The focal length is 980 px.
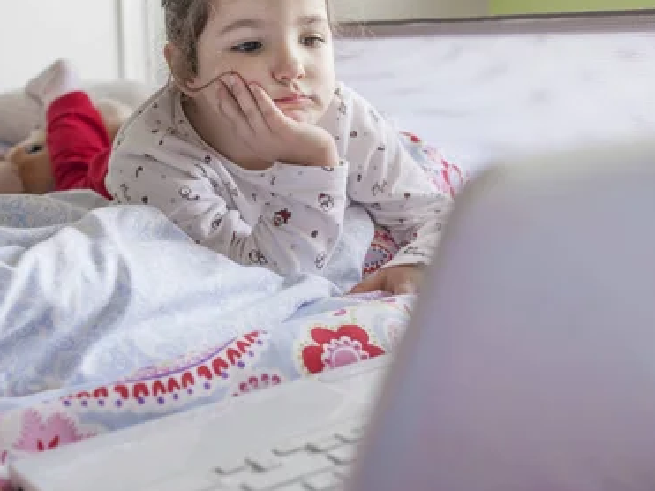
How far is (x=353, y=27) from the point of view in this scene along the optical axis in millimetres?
1547

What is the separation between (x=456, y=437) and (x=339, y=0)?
1.25 meters

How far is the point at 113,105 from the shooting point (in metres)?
1.59

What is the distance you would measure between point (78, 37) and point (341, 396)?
5.66 feet

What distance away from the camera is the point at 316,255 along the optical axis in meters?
1.01

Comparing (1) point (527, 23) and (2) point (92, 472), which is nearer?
(2) point (92, 472)

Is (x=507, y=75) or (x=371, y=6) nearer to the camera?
(x=507, y=75)

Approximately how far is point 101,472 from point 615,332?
283mm

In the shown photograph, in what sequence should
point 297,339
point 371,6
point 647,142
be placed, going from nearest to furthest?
point 647,142 → point 297,339 → point 371,6

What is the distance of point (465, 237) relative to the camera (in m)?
0.25

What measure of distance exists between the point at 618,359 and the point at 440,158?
1039mm

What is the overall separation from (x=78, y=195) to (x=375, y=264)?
0.36 metres

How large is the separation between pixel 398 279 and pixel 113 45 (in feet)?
4.61

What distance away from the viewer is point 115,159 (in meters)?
1.07

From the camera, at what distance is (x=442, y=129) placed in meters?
1.47

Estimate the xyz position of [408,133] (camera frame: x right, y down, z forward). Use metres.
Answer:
(0.12, -0.16, 1.40)

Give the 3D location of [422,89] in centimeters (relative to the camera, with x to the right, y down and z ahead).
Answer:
(14, -23, 146)

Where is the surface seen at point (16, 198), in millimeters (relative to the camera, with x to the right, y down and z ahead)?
(-329, -50, 1056)

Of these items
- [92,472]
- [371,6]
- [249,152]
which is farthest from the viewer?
[371,6]

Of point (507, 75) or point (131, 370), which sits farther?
point (507, 75)

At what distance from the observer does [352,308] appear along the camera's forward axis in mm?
741

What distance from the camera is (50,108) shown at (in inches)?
58.8

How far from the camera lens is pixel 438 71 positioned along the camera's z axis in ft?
4.59
